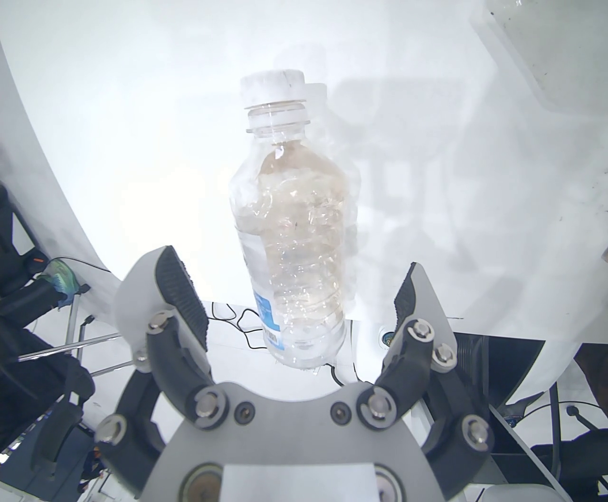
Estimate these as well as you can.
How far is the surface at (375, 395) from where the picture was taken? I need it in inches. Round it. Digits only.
2
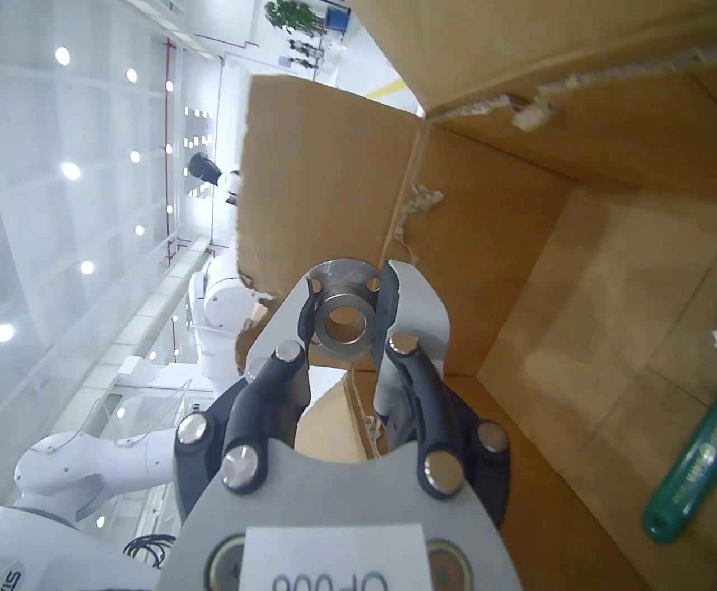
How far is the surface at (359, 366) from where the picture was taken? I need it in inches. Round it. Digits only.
10
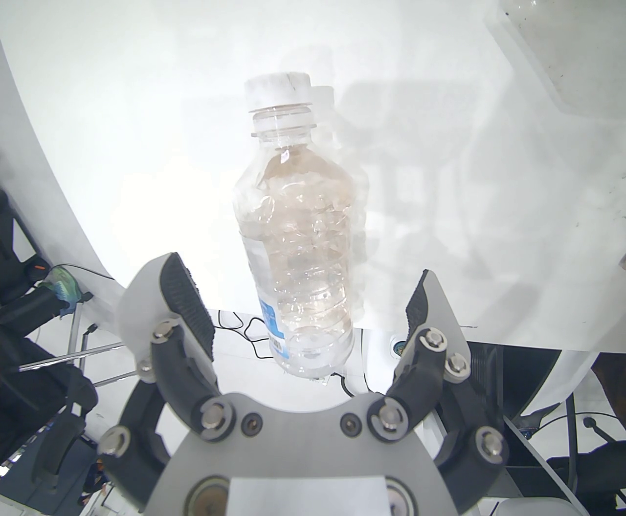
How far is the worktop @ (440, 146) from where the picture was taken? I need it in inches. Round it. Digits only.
5
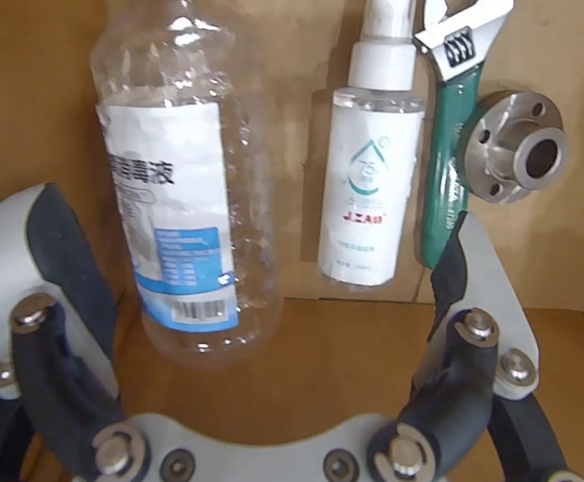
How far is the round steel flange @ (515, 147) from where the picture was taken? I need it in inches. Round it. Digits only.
7
